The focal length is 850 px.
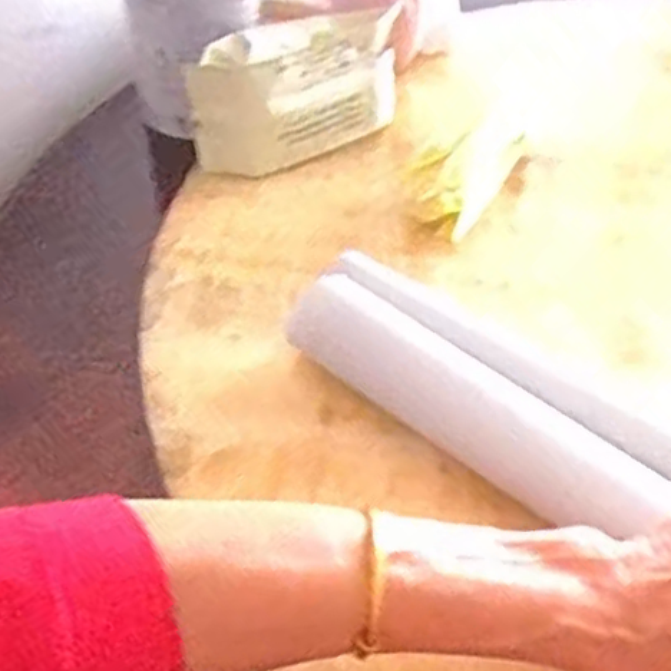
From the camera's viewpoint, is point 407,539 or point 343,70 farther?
point 343,70

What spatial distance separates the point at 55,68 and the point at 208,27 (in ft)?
0.555

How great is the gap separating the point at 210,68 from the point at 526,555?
0.414 meters

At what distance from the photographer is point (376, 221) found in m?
0.607

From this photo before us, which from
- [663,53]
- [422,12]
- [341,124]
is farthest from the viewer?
[663,53]

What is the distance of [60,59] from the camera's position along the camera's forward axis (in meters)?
0.762

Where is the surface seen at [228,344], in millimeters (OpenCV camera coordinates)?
(-60, 7, 499)

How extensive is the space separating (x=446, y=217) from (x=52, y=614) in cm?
41.2

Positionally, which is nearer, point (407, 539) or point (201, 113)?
point (407, 539)

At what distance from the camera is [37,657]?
234 mm

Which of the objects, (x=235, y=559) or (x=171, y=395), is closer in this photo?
(x=235, y=559)

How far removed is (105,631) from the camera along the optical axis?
24.4cm

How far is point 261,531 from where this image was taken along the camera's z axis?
0.279 meters

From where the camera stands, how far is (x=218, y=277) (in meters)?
0.550

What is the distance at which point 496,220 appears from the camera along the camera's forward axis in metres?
0.624

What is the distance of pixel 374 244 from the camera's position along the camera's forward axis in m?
0.585

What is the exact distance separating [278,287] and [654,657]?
32.8 cm

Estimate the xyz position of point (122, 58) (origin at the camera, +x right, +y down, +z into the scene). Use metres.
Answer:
(-0.184, -0.240, 0.813)

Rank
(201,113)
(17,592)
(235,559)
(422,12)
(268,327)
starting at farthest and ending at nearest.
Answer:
(422,12) → (201,113) → (268,327) → (235,559) → (17,592)

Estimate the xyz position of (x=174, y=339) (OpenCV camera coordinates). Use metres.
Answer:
(-0.091, 0.004, 0.502)

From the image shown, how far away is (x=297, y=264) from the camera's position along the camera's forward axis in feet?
1.859

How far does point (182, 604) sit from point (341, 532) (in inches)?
2.26

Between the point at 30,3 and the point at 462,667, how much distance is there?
592 millimetres
